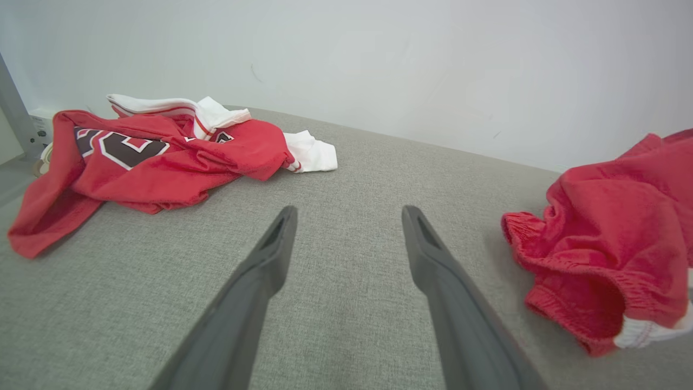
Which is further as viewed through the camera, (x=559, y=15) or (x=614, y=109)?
(x=614, y=109)

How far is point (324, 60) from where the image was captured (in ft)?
1.784

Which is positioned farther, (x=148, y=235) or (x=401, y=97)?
(x=401, y=97)

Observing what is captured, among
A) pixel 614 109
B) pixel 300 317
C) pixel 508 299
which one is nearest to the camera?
pixel 300 317

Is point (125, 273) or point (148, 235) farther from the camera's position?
point (148, 235)

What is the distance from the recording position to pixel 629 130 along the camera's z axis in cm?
54.6

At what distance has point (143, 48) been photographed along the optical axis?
22.26 inches

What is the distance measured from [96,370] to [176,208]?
0.384 feet

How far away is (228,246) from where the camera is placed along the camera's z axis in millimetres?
194

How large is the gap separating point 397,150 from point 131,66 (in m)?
0.639

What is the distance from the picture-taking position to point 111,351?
13.4 cm

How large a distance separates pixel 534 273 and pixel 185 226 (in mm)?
279

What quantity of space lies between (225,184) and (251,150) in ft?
0.130

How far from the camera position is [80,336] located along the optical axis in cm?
13.7

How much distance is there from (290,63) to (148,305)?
518 mm

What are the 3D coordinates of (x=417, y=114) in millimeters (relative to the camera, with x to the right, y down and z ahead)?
(162, -162, 580)

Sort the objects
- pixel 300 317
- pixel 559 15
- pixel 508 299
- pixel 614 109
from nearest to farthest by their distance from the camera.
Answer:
pixel 300 317 < pixel 508 299 < pixel 559 15 < pixel 614 109

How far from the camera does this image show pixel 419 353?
0.514 ft

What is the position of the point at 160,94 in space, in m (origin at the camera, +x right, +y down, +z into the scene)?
(-0.430, -0.221, 0.613)

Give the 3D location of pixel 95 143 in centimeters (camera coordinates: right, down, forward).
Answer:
(-19.6, -3.6, 20.3)

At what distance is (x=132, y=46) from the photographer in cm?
56.5

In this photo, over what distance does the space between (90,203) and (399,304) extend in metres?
0.249

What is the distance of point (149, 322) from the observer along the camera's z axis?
0.149m
